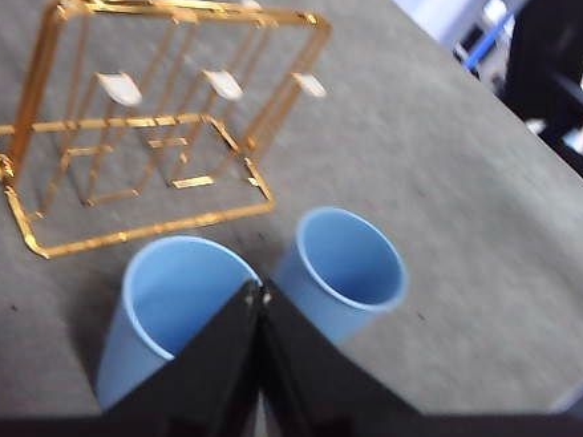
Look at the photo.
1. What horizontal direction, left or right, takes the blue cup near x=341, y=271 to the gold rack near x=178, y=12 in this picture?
left
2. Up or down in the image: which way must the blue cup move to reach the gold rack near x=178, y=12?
up
